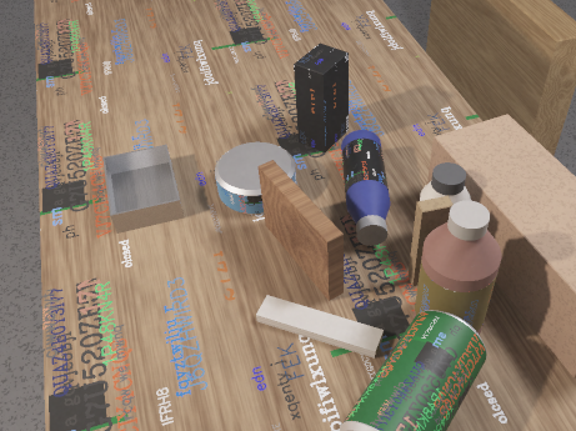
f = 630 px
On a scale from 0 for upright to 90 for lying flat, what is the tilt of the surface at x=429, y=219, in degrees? 0°
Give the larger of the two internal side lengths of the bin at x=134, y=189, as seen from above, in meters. 0.091 metres
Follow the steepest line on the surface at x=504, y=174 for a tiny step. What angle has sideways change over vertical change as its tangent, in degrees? 90°
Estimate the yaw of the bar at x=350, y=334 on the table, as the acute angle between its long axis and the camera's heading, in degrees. 63°
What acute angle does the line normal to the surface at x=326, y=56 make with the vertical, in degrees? 0°
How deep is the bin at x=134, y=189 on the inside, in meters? 0.024 metres
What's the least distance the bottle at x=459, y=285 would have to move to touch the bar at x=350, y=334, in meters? 0.031 metres
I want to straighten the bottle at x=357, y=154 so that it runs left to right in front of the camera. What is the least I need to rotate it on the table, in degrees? 90°
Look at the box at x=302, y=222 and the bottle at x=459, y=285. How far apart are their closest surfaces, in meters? 0.068 metres
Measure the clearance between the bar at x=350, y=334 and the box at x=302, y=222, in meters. 0.020 metres
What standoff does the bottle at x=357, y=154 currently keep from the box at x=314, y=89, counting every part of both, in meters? 0.024 metres
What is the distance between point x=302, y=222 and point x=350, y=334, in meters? 0.105 metres
